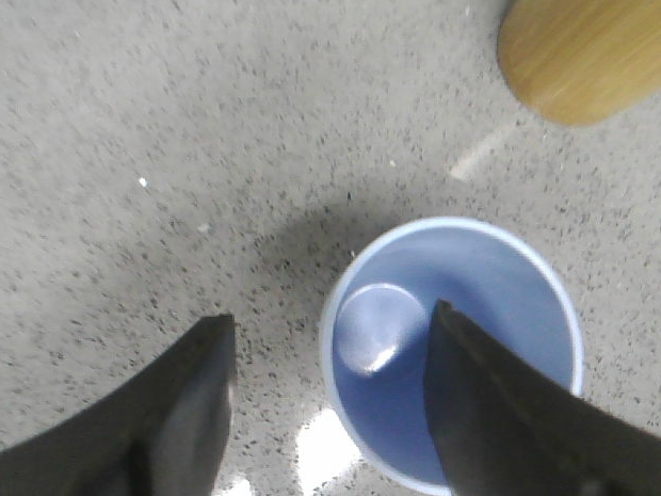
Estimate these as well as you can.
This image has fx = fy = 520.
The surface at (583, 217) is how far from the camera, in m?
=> 0.277 m
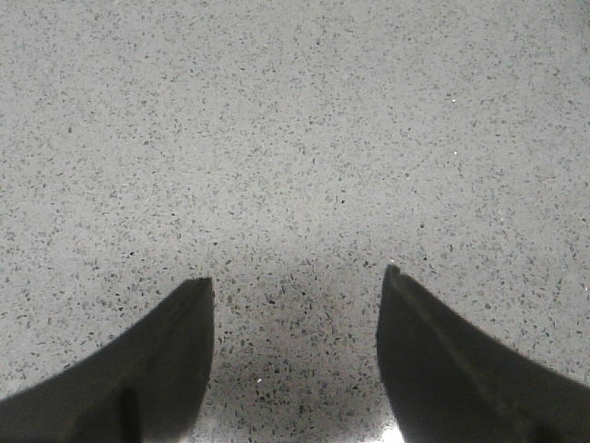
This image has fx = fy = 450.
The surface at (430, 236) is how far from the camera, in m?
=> 0.261 m
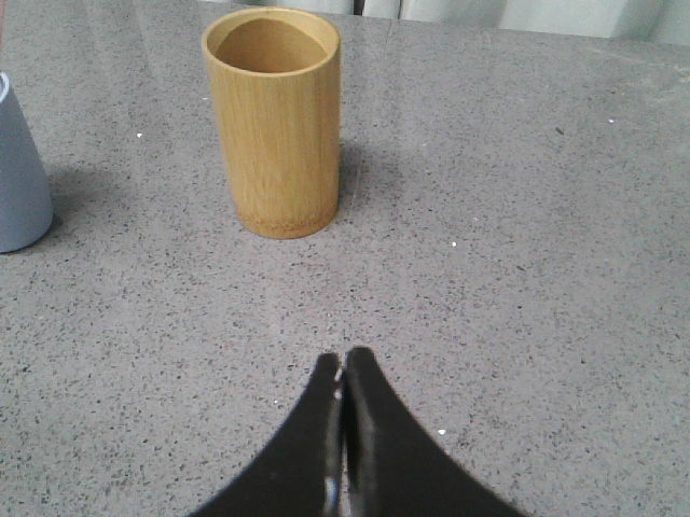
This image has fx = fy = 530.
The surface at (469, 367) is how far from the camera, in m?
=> 0.314 m
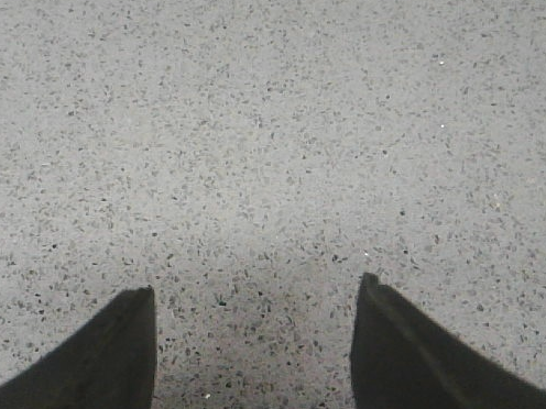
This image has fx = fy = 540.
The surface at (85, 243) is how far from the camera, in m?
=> 0.252 m
